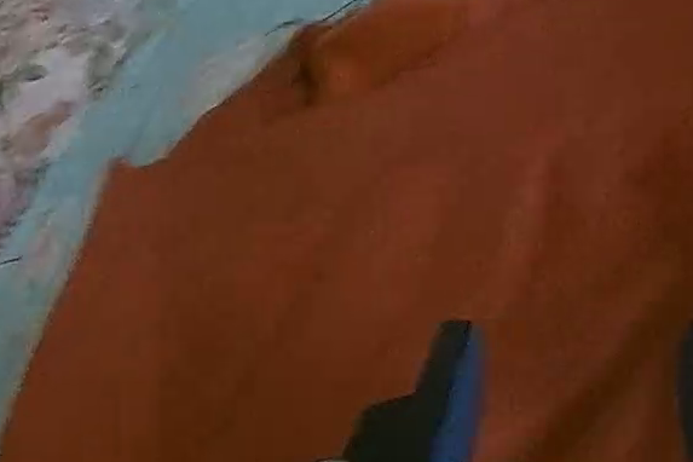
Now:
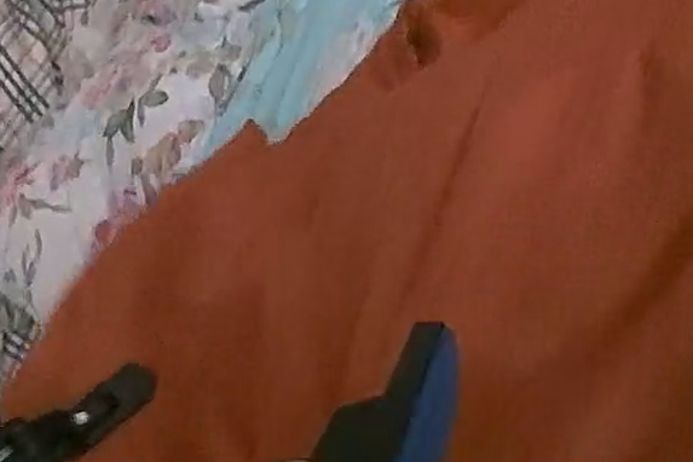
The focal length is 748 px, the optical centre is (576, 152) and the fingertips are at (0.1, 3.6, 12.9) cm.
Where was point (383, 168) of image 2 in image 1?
[258, 220]
